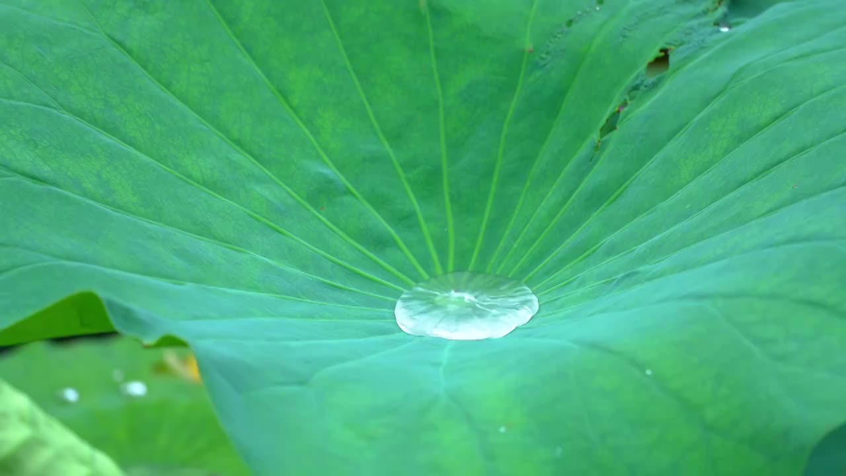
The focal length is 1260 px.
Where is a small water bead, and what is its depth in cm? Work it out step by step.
Pixel: (465, 307)
Edge pixels: (394, 311), (537, 303)
Size in pixels = √((537 - 394)² + (311 - 303)²) = 143 px
Physical size ≈ 5.0 cm
Distance = focal length · physical size / size in pixels = 1260 · 5.0 / 143 = 44.1 cm
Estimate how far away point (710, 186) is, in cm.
44.3
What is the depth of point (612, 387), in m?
0.35
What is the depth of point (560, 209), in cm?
48.4
